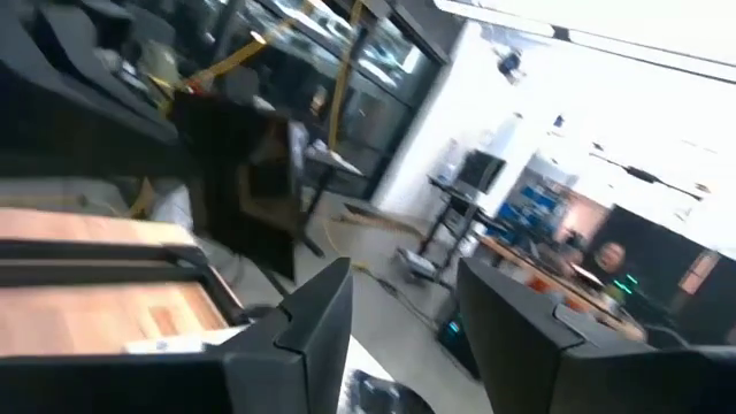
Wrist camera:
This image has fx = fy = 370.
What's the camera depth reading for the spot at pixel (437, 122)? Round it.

The depth is 5.3 m.

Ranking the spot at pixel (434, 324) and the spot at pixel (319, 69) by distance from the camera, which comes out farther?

The spot at pixel (319, 69), by depth.

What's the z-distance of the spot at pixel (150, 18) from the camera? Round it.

Looks like 2.7 m.

